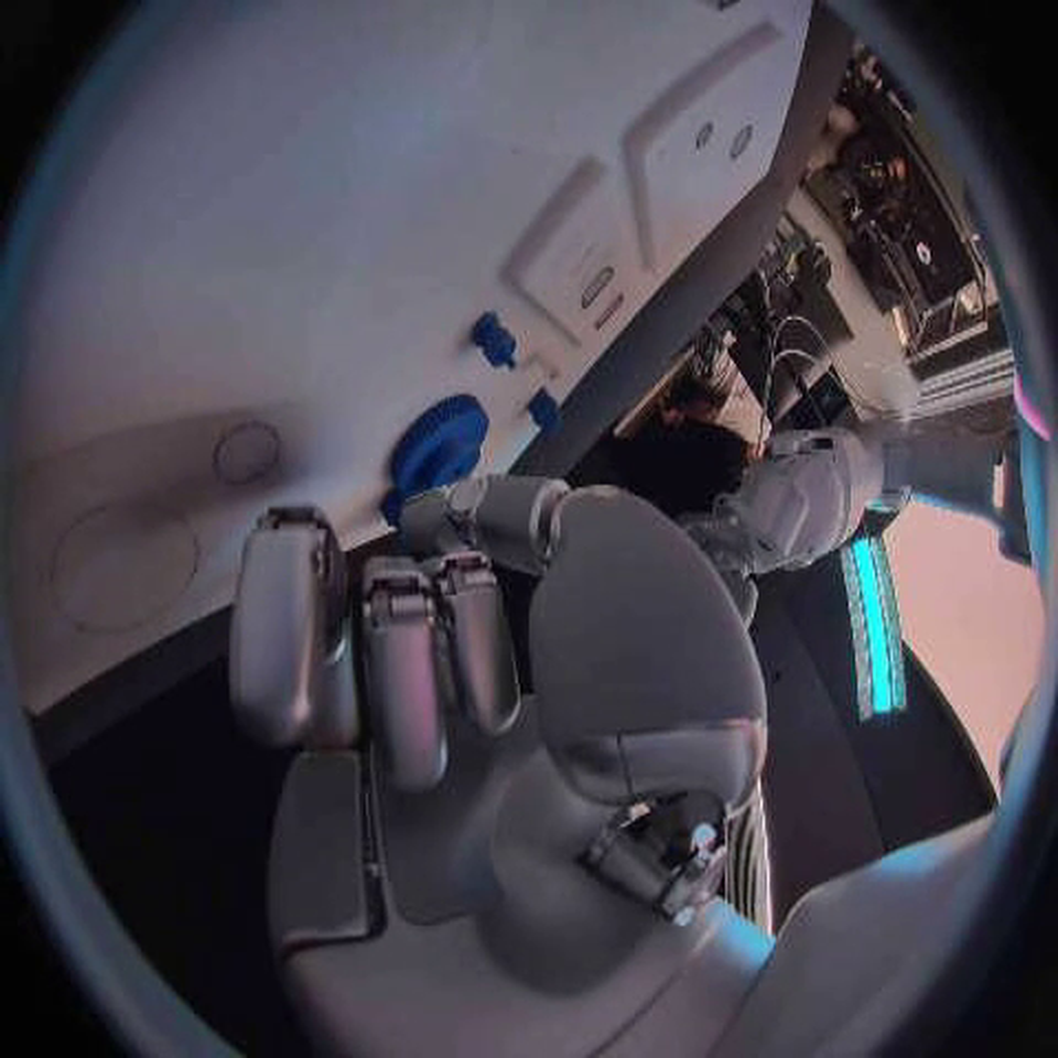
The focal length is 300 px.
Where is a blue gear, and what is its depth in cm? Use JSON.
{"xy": [441, 446], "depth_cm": 14.9}
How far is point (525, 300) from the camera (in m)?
0.12
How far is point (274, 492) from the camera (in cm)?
9.2
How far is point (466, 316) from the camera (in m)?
0.10
